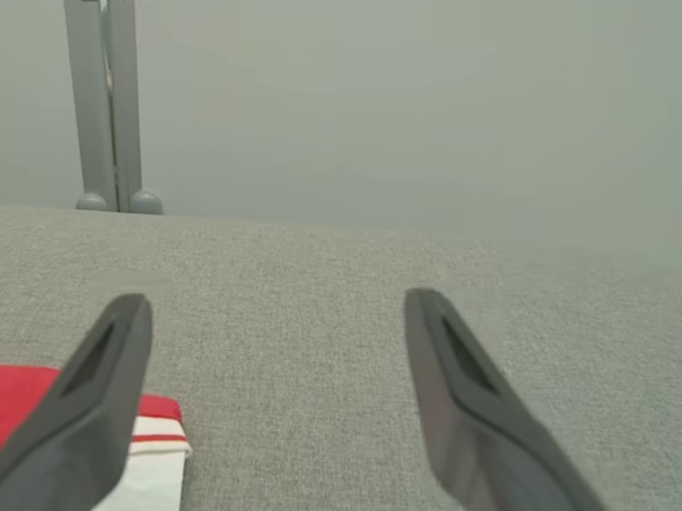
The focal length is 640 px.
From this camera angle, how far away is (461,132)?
76.7 centimetres

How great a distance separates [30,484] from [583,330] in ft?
1.18

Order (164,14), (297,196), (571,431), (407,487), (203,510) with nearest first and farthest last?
(203,510)
(407,487)
(571,431)
(164,14)
(297,196)

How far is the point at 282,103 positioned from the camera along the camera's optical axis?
736 mm

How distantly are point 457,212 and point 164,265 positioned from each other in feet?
1.66

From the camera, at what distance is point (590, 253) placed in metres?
0.49

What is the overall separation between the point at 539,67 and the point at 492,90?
5.4 centimetres

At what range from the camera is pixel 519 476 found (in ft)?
0.24

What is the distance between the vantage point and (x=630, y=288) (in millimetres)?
448

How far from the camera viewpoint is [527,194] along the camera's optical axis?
812mm

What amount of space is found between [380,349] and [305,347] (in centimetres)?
3.9

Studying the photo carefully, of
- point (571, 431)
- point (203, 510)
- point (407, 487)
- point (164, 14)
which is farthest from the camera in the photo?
point (164, 14)

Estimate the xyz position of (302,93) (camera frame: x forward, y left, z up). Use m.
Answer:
(0.731, 0.045, 0.186)

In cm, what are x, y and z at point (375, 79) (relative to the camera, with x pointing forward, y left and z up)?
(72.9, -3.7, 19.8)

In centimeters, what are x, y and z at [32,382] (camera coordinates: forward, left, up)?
(23.8, 12.2, -5.1)

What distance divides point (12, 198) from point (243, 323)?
565 millimetres

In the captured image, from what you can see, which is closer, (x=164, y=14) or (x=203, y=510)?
(x=203, y=510)

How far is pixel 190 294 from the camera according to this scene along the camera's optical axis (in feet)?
1.16

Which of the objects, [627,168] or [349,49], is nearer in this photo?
[349,49]

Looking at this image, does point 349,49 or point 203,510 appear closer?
point 203,510

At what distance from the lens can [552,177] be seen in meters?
0.80

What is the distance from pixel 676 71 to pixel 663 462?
0.59 meters

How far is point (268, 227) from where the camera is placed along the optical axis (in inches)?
17.98
